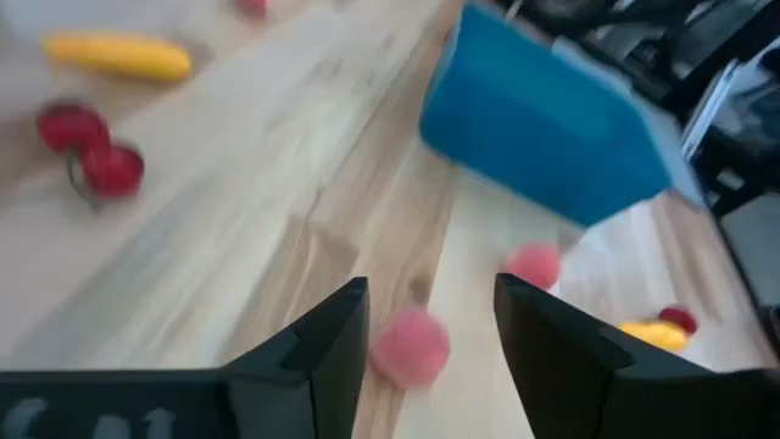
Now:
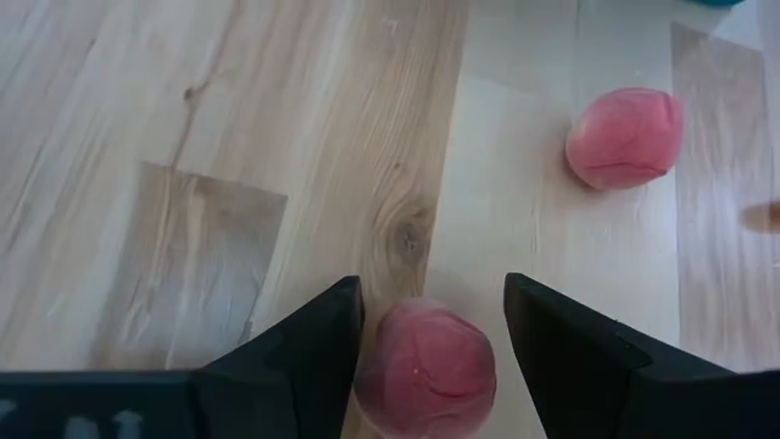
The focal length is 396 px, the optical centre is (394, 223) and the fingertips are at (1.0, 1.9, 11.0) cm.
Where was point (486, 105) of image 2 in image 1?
[463, 238]
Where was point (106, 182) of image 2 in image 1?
[271, 219]
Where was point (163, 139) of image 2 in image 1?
[303, 207]
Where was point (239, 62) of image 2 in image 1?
[346, 180]
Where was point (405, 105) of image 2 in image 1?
[423, 225]
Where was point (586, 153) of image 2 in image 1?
[515, 268]
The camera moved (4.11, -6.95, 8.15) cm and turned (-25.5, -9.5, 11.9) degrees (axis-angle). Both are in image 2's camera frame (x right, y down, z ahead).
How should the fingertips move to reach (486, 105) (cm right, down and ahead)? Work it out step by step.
Same point in image 1: (463, 238)
Lens distortion: small
With the camera's turn undone = (463, 238) rotated by (25.5, 9.5, -11.9) degrees = (526, 24)
Disparity in y = 24 - 105 = -81 px
Pixels from centre = 24 - 223 = -199 px
Depth = (focal length * move down - pixels from centre * move ahead) / disparity = (396 * (-6.95) - (-199) * 8.15) / (-81) = (-2752.2 - (-1621.85)) / (-81) = -1130.35 / (-81) = 14.0 cm
Right of the camera = (x - centre x) * depth / focal length = (486 - 394) * 14.0 / 396 = 3.3 cm
Down from the camera = (y - centre y) * depth / focal length = (105 - 223) * 14.0 / 396 = -4.2 cm
From the fingertips = (right, down, depth) - fingertips = (3.3, -4.2, 14.0) - (1.0, 1.9, 11.0) = (2.3, -6.1, 3.0) cm
Between the fingers? no
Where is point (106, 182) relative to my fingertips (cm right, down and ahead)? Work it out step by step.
Same point in image 1: (271, 219)
Lens distortion: small
With the camera's turn undone = (271, 219) rotated by (25.5, 9.5, -11.9) degrees = (315, 56)
Disparity in x = 315 - 106 = 209 px
Pixels from centre = 315 - 394 = -79 px
Depth = (focal length * move right - pixels from centre * move ahead) / disparity = (396 * 4.11 - (-79) * 8.15) / 209 = (1627.56 - (-643.85)) / 209 = 2271.41 / 209 = 10.9 cm
Right of the camera = (x - centre x) * depth / focal length = (106 - 394) * 10.9 / 396 = -7.9 cm
Down from the camera = (y - centre y) * depth / focal length = (182 - 223) * 10.9 / 396 = -1.1 cm
From the fingertips = (right, down, depth) - fingertips = (-7.9, -1.1, 10.9) - (1.0, 1.9, 11.0) = (-8.9, -3.0, -0.1) cm
Between the fingers? no
